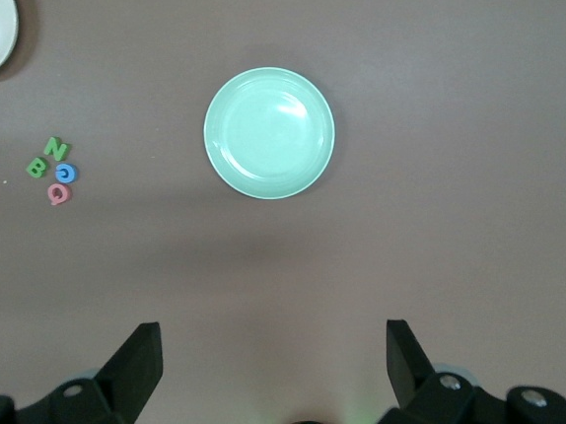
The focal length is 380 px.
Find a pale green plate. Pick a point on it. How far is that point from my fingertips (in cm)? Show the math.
Where the fingertips would meet: at (273, 327), depth: about 16.4 cm
Pale green plate: at (269, 122), depth: about 59.7 cm
Ahead = object depth - fingertip depth = 59.7 - 16.4 = 43.3 cm
Right of the fingertips: about -3.5 cm
Down from the fingertips: about -16.3 cm
Straight-line distance = sqrt(ahead^2 + right^2 + down^2) = sqrt(43.3^2 + (-3.5)^2 + (-16.3)^2) = 46.4 cm
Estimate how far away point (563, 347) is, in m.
0.643
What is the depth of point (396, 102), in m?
0.588
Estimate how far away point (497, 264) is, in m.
0.624
